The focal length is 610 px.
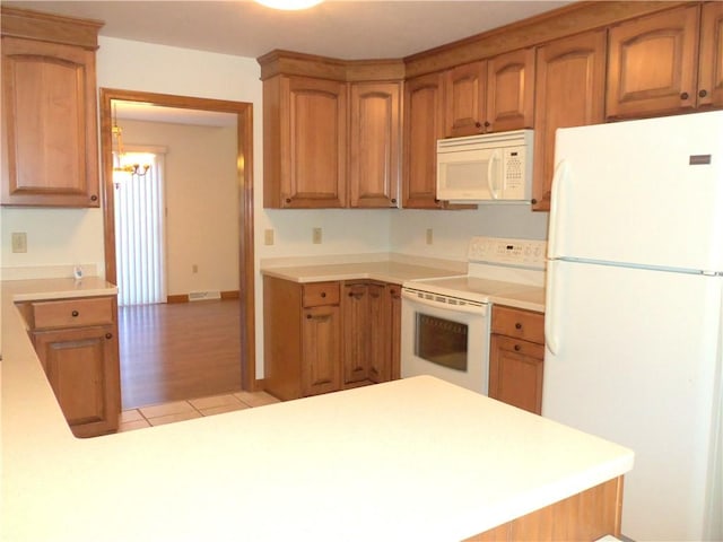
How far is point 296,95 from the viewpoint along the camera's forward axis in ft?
13.3

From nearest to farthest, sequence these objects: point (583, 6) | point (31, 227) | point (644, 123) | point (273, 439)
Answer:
1. point (273, 439)
2. point (644, 123)
3. point (583, 6)
4. point (31, 227)

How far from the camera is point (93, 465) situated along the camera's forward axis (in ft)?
3.54

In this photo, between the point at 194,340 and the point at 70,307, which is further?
the point at 194,340

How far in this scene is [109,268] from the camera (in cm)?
379

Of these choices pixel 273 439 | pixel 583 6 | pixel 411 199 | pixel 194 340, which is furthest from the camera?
pixel 194 340

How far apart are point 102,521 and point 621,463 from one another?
0.92 metres

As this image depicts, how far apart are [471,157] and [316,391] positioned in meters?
1.81

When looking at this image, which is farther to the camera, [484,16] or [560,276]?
[484,16]

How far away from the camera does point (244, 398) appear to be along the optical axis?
428 cm

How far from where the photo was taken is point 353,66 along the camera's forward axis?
4.18 meters

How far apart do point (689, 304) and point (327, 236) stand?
2.92m

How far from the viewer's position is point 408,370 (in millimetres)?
3756

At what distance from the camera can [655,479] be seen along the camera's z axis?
7.36 feet

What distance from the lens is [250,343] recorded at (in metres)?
4.38

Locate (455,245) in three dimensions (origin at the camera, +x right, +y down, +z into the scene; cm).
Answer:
(66, -18, 425)

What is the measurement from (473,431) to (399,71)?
3.35m

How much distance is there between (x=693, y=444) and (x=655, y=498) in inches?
11.0

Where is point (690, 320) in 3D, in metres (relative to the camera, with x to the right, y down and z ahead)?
(1.14, 0.17, 2.09)

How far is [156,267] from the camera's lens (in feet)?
26.9

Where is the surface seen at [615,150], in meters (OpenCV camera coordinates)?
(0.97, -0.46, 2.31)

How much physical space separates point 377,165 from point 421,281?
1.06 meters

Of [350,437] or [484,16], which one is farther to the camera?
[484,16]
